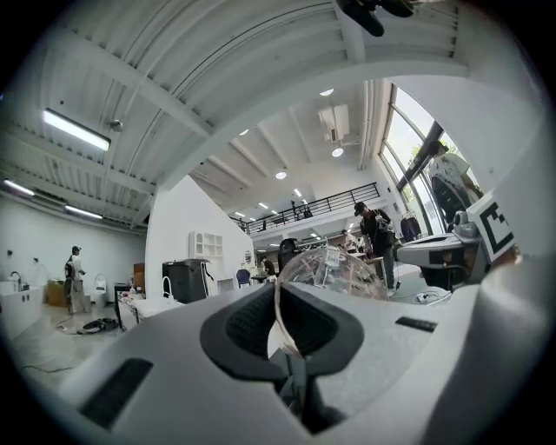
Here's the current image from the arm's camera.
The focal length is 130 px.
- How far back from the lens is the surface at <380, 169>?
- 4812 mm
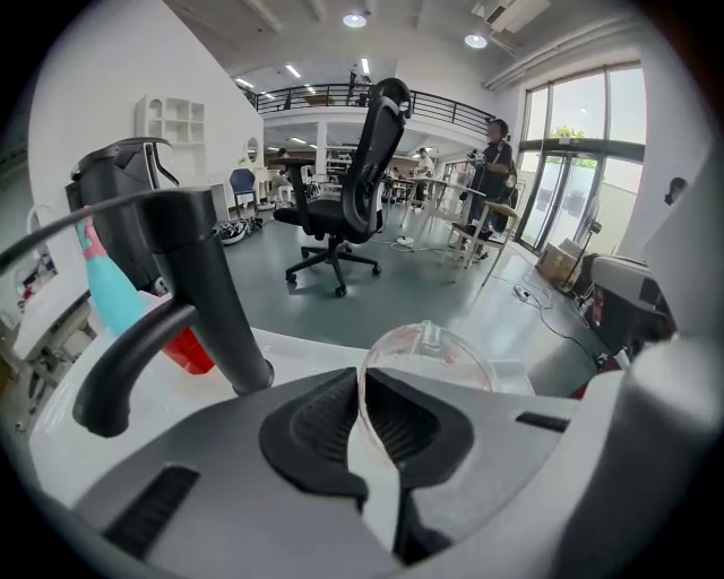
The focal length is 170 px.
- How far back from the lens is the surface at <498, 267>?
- 1789 mm
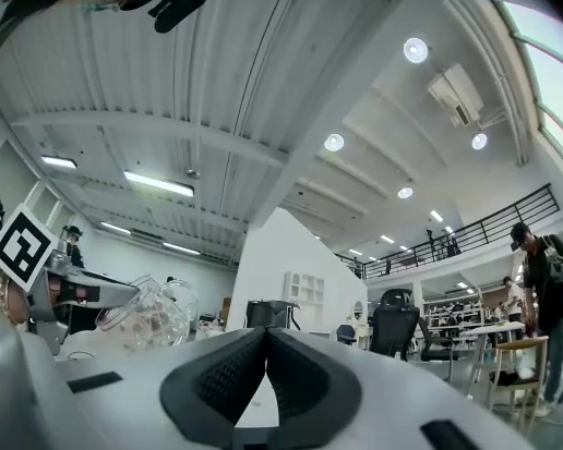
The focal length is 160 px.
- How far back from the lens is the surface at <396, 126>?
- 4284 mm
